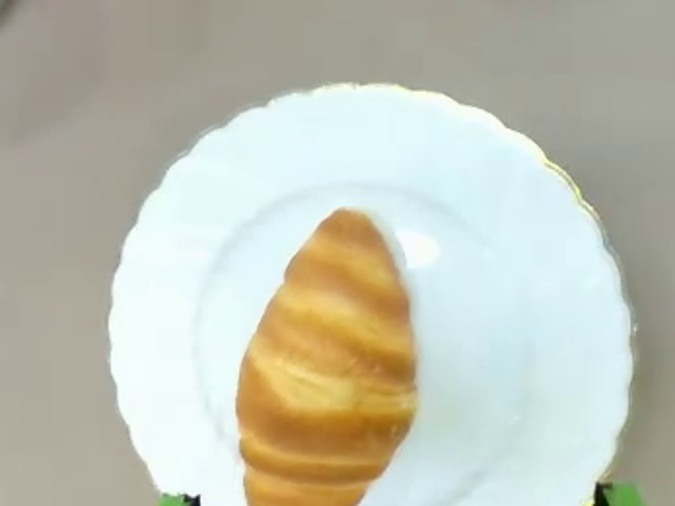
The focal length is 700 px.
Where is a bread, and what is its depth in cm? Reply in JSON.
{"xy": [327, 376], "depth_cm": 25.1}
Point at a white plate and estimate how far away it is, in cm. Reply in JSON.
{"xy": [522, 318], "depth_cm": 27.0}
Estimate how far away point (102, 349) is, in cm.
31.9
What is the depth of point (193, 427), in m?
0.304
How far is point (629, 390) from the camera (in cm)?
26.1
